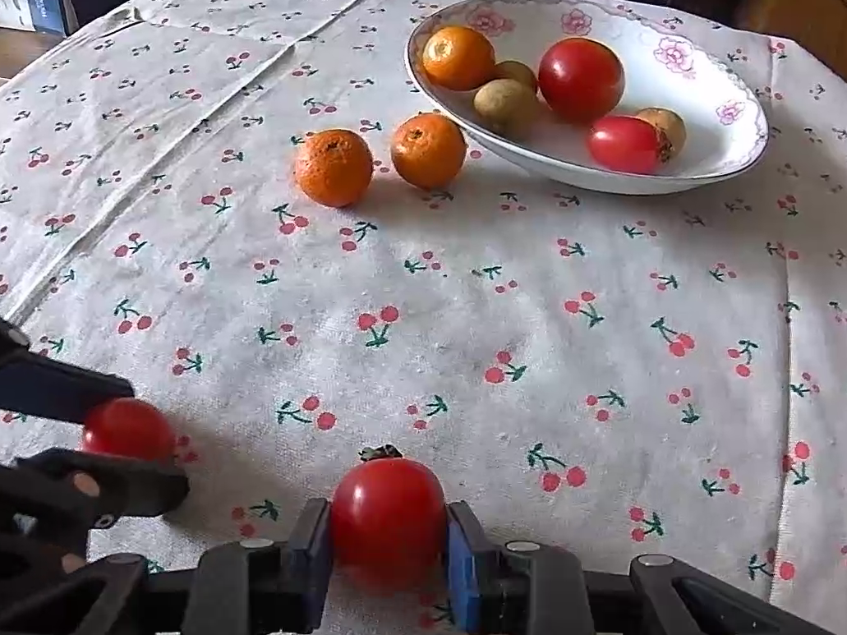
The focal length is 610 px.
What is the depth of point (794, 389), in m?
0.194
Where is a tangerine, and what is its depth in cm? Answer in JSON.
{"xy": [332, 165], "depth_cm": 22.9}
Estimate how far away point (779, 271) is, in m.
0.228
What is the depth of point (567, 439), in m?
0.187
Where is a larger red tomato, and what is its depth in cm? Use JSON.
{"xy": [387, 509], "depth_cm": 13.2}
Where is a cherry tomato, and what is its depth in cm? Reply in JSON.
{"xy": [126, 425], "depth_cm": 16.6}
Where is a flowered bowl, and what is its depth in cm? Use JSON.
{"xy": [669, 72], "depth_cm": 29.2}
